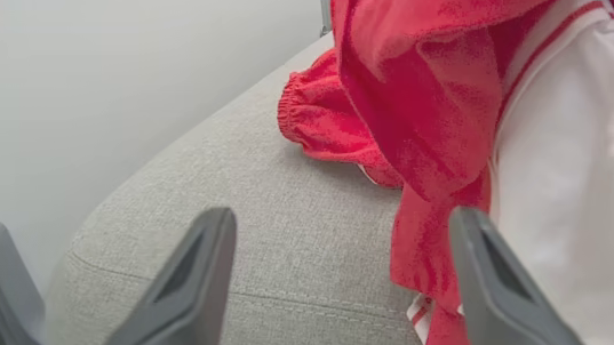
In the comparison between pixel 296,118 and pixel 117,6, the closer to the camera is pixel 296,118.
Looking through the camera, pixel 280,199 is about 38.1 cm away.
In this image, the depth of pixel 302,161 is roughly 41.5 cm.
Comparing pixel 53,309 with pixel 343,245, the object at greater depth is pixel 53,309.
Pixel 351,298 sits 30.8 cm from the camera.
Going straight from pixel 302,161 to pixel 351,298 covers 13.5 cm.
A straight line from pixel 117,6 to pixel 53,309 would be 53.7 cm long.
